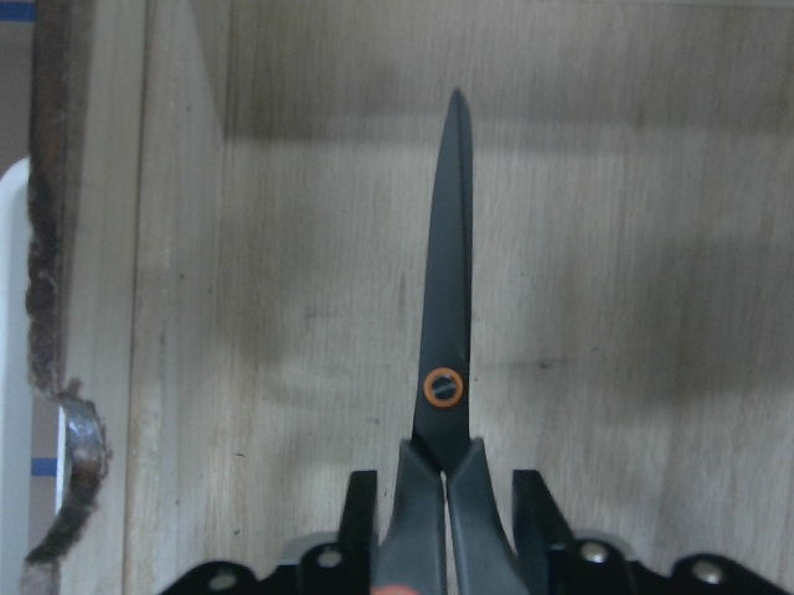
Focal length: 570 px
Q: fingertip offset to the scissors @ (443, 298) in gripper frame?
0.1 centimeters left, 5.8 centimeters up and 0.0 centimeters back from the fingertips.
